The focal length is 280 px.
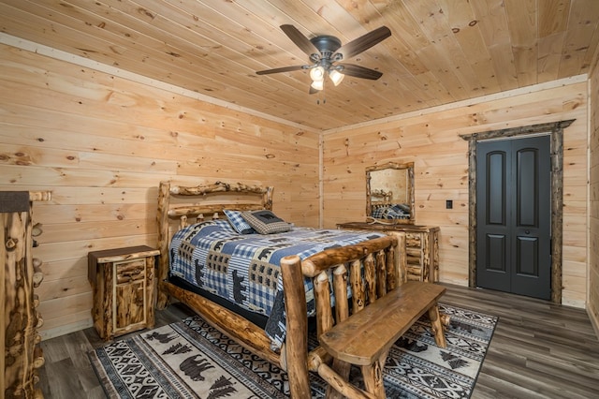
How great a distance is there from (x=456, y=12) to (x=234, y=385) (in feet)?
9.79

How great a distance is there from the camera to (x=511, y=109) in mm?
3445

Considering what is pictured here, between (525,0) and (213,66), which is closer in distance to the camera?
(525,0)

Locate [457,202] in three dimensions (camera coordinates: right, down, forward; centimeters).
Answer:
(218, 5, 386)

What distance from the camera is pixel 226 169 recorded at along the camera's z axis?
382 centimetres

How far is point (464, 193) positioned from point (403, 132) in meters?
1.27

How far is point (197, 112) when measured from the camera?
3512 mm

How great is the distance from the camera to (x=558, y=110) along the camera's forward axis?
125 inches

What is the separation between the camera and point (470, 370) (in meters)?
1.96

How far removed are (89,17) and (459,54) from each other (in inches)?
121

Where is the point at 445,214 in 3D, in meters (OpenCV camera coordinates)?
(2.08, 0.21, 3.96)

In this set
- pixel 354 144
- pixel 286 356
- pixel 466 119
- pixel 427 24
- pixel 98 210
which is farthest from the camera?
pixel 354 144

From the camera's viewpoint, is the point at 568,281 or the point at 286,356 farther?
the point at 568,281

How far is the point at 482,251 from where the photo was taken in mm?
3682

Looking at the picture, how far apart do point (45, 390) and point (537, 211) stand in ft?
15.8

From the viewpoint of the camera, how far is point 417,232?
3762mm

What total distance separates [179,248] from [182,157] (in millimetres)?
1128

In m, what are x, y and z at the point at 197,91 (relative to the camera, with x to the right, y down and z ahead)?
(-1.26, -1.34, 3.44)

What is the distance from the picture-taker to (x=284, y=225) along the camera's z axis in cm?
328

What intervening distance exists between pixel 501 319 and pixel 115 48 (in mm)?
4427

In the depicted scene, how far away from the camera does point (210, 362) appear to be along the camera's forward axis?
2.08 m

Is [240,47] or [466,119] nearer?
[240,47]

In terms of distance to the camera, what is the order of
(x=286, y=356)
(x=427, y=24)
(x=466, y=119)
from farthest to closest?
1. (x=466, y=119)
2. (x=427, y=24)
3. (x=286, y=356)
